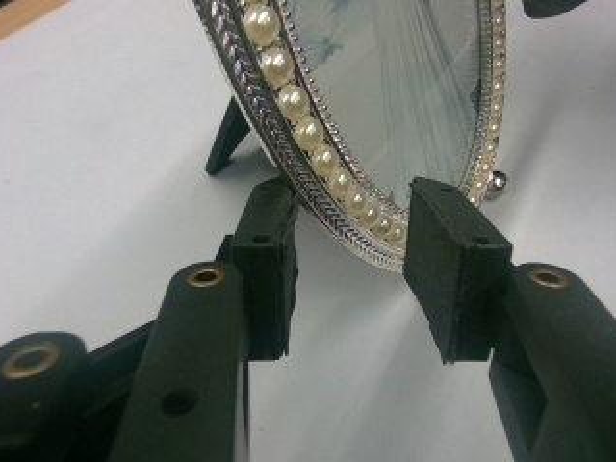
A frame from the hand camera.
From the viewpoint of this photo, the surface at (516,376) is seven centimetres away.
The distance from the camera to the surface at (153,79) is twenty-six centimetres.
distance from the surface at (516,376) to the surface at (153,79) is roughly twenty-six centimetres
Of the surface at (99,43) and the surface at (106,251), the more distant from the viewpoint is the surface at (99,43).
